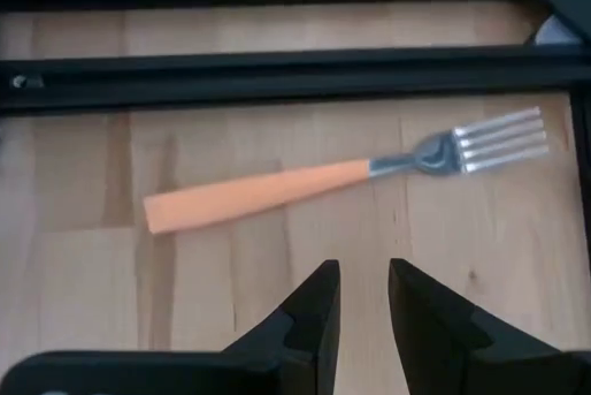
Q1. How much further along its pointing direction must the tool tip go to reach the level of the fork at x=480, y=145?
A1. 104 millimeters

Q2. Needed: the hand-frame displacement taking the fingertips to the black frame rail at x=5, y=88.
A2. left: 164 millimeters, then up: 50 millimeters, then forward: 90 millimeters

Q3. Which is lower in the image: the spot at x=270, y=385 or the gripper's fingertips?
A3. the spot at x=270, y=385

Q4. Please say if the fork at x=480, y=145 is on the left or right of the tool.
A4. right

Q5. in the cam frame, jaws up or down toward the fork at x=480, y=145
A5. up

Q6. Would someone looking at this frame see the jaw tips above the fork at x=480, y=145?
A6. no

